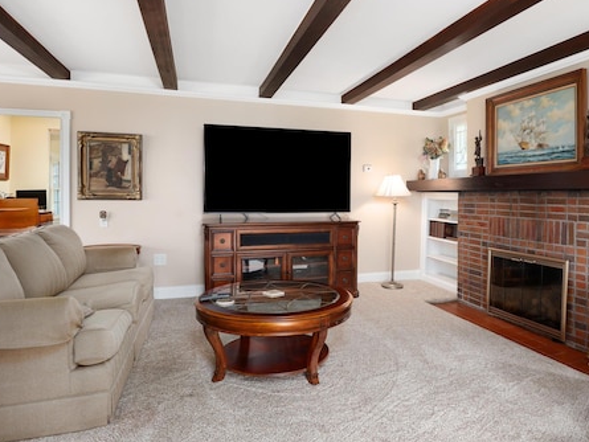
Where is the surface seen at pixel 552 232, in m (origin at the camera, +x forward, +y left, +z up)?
(3.18, -2.16, -0.10)

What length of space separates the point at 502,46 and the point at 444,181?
1600 millimetres

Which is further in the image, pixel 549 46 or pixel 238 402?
pixel 549 46

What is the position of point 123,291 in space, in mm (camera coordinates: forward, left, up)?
(2886, 1120, -466)

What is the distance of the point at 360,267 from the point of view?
16.9 feet

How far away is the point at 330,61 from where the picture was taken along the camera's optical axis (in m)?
3.62

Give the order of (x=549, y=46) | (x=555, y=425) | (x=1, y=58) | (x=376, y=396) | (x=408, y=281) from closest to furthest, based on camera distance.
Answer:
(x=555, y=425) < (x=376, y=396) < (x=549, y=46) < (x=1, y=58) < (x=408, y=281)

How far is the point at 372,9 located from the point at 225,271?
2840 mm

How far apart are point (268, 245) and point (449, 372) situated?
230 cm

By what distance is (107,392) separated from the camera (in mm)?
2145

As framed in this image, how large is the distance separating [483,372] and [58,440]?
2.36 metres

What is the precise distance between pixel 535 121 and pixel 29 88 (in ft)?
15.7

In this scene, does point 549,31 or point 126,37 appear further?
point 126,37

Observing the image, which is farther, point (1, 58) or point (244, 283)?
point (1, 58)

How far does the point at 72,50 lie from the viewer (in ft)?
12.0

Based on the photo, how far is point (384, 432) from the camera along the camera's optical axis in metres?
1.98

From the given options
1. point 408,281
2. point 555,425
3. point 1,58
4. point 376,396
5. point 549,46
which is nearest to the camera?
point 555,425

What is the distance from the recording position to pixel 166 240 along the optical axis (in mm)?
4583

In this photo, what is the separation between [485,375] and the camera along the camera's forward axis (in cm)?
254

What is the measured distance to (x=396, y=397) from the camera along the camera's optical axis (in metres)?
2.31

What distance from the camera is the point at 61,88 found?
428 cm

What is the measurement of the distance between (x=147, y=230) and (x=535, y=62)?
4101 mm

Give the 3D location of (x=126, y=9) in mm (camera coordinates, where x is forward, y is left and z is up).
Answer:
(2769, 1101, 1406)
